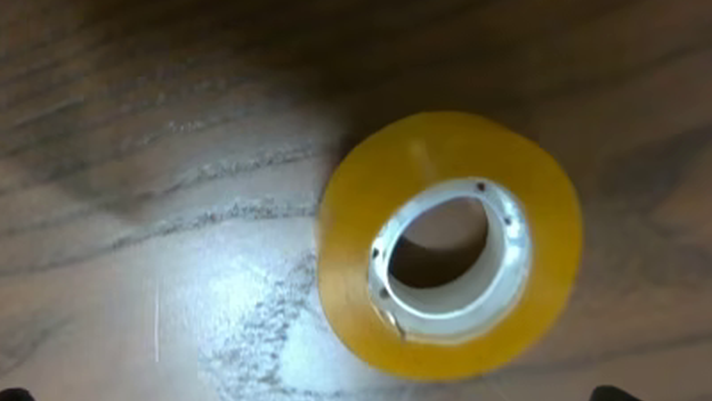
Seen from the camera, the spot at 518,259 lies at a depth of 4.8 in.
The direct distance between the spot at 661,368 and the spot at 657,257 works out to 1.3 in.
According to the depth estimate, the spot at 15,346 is 5.3 in from the camera.
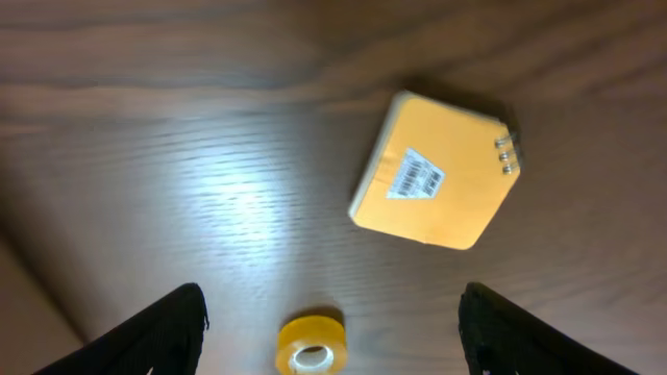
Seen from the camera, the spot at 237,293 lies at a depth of 9.5 in.
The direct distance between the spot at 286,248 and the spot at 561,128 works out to 7.2 in.
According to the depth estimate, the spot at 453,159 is 7.2 in from the camera.
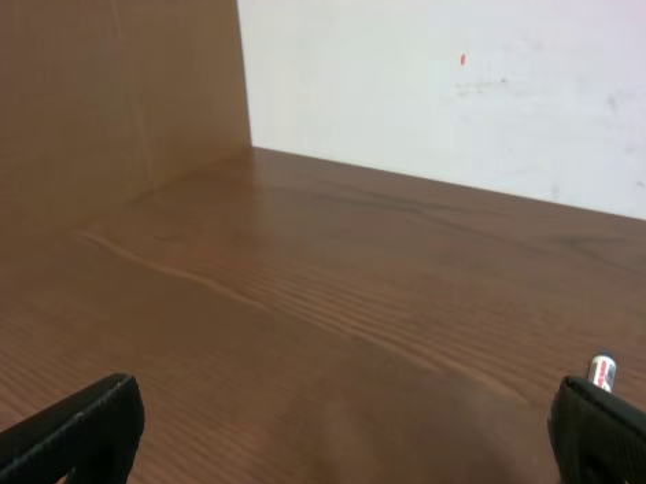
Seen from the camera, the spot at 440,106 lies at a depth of 23.4 in.
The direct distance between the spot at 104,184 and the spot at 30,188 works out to 3.5 in.
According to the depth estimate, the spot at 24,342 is 14.8 in from the camera.
